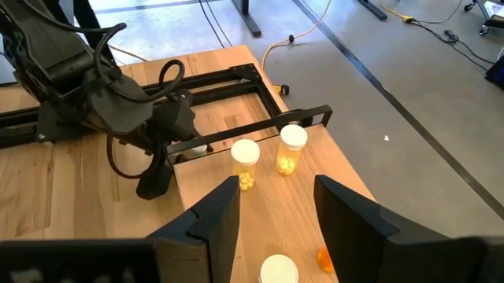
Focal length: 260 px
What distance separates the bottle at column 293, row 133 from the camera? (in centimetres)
24.8 centimetres
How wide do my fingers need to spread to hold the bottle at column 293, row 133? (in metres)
0.022 metres
